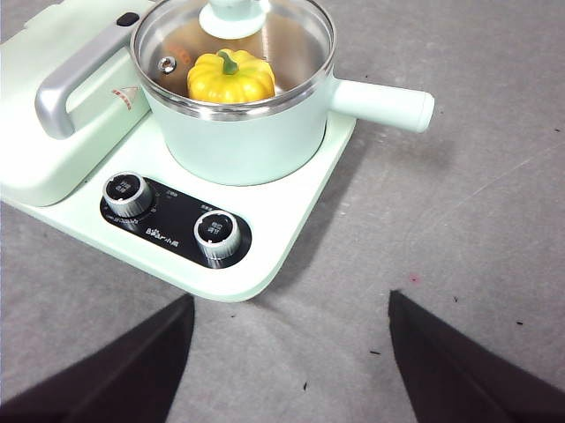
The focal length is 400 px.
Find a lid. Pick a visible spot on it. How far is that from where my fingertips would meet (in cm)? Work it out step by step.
Where the fingertips would meet: pixel (292, 305), depth ≈ 12.3 cm
Lid: pixel (295, 40), depth ≈ 34.9 cm
Ahead = object depth - fingertip depth = 34.9 - 12.3 = 22.6 cm
Right of the fingertips ≈ 0.4 cm
Down from the fingertips ≈ -17.9 cm
Distance = sqrt(ahead^2 + right^2 + down^2) = sqrt(22.6^2 + 0.4^2 + (-17.9)^2) = 28.8 cm
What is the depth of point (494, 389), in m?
0.07
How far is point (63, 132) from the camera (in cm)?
32.3
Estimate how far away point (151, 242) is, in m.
0.32
